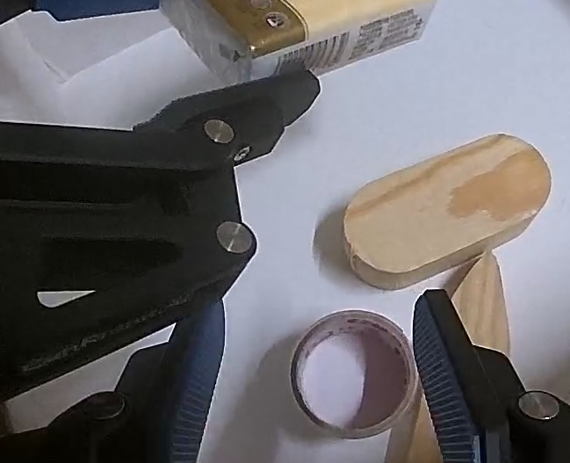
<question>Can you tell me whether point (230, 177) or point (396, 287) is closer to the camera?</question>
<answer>point (230, 177)</answer>
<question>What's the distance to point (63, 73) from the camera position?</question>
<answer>about 27.2 cm</answer>
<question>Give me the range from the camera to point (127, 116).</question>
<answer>about 26.4 cm</answer>
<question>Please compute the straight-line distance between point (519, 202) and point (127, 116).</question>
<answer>about 18.9 cm</answer>
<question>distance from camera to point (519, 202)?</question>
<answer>about 19.6 cm</answer>
